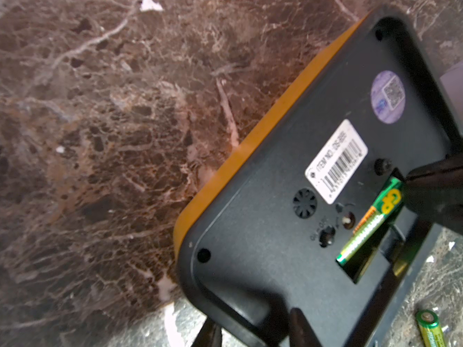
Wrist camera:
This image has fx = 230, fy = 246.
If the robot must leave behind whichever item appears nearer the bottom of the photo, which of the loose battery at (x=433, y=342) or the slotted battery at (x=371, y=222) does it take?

The slotted battery

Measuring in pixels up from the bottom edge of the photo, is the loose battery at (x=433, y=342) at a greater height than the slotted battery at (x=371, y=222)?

No

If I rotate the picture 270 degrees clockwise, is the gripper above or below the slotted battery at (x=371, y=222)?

Below

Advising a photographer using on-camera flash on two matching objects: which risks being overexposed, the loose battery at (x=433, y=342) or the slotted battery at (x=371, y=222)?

The slotted battery

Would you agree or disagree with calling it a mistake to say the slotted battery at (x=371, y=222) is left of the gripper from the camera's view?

Agree

